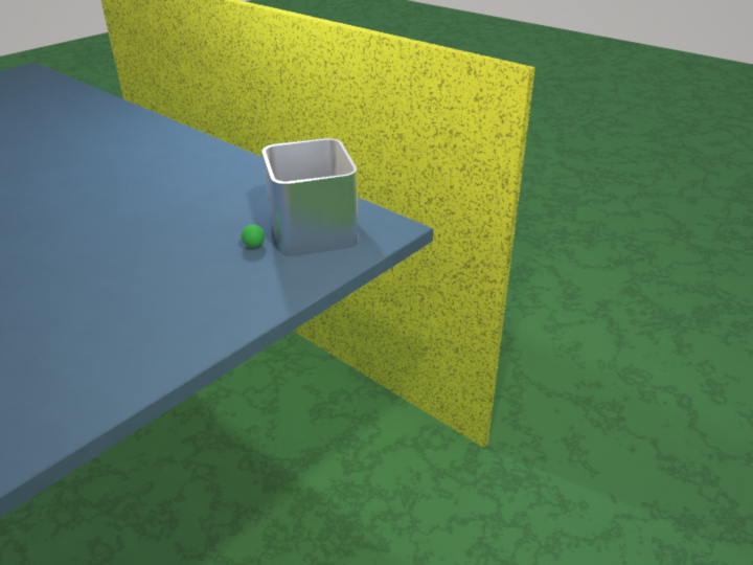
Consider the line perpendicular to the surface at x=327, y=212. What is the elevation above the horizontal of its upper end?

Approx. 0 degrees.

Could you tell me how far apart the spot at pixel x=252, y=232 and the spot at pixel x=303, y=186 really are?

Approx. 5.2 inches.

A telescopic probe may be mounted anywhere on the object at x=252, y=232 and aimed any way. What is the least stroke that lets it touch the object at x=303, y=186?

Approx. 0.8 inches.

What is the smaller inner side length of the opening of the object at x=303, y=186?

Approx. 5.1 inches.

